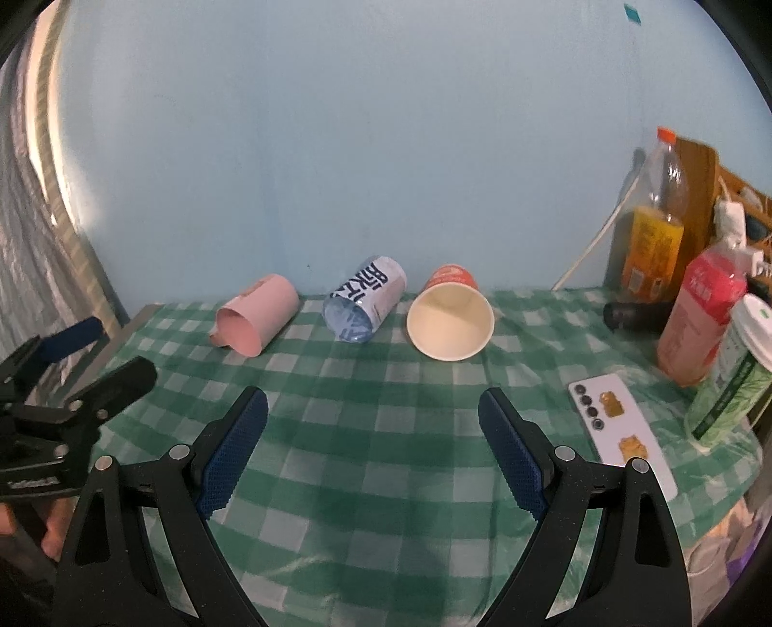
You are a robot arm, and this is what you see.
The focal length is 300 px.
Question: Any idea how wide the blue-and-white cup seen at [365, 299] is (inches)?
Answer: 2.4 inches

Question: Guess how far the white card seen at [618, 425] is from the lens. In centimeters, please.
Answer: 19.0 centimeters

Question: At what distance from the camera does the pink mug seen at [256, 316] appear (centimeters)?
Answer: 32.0 centimeters

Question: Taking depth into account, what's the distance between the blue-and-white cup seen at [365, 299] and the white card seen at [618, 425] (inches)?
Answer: 11.4 inches

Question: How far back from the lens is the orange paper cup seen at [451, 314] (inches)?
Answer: 13.3 inches

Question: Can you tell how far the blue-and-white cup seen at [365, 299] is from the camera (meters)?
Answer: 0.314 meters

